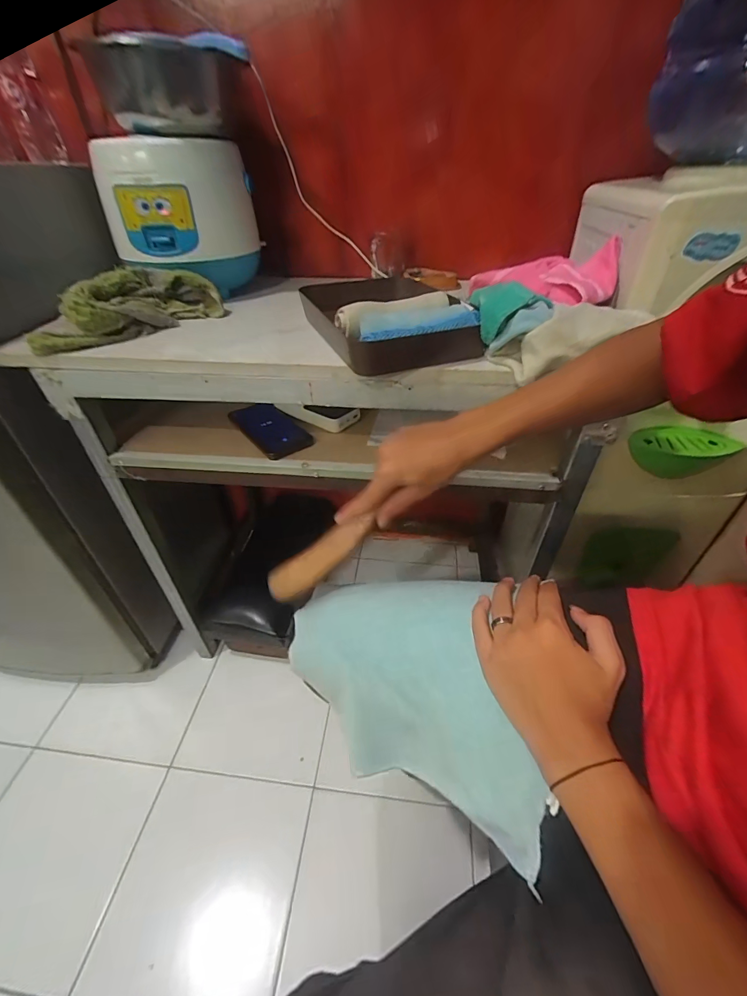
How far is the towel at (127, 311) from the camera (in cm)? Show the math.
Endpoints: (27, 337), (217, 289)
Actual span: about 27.5 cm
Apparent span = sqrt((217 - 27)^2 + (337 - 289)^2) = 196 px
Focal length: about 400 px
Distance = focal length * actual span / apparent span = 400 * 27.5 / 196 = 56.1 cm
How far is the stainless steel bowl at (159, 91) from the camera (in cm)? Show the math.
Endpoints: (81, 57), (244, 60)
Actual span: about 21.2 cm
Apparent span = sqrt((244 - 81)^2 + (60 - 57)^2) = 163 px
Distance = focal length * actual span / apparent span = 400 * 21.2 / 163 = 52.0 cm
